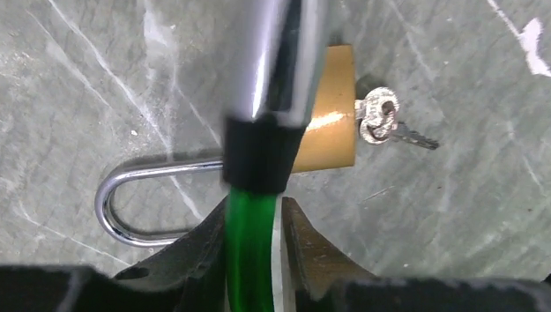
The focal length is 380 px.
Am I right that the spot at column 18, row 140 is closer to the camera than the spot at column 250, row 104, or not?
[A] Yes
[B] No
[B] No
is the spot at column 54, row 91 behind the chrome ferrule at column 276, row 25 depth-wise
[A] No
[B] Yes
[B] Yes
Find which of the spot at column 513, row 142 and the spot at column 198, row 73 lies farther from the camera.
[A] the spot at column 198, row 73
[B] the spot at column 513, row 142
[B] the spot at column 513, row 142
